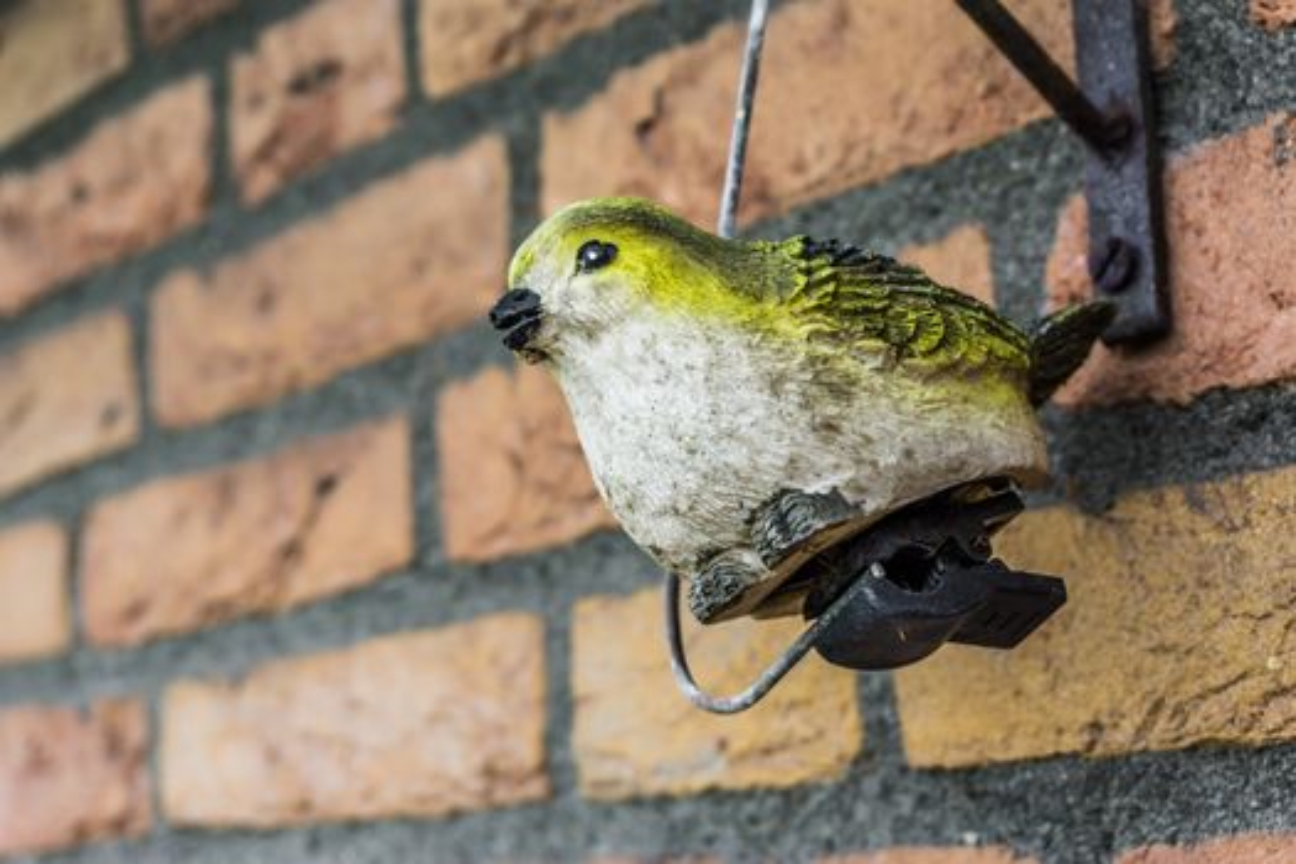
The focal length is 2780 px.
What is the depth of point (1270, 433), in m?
0.80
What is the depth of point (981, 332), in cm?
75.0
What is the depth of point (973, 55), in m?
0.89
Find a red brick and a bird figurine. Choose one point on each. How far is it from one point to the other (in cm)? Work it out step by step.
Red brick: at (364, 731), depth ≈ 106.6 cm
Bird figurine: at (771, 386), depth ≈ 71.7 cm
Difference in the image plane ≈ 19.0 cm
Depth difference = 106.6 − 71.7 = 34.9 cm
Distance = √(difference in the image plane² + depth difference²) = √(19.0² + 34.9²) = 39.7 cm
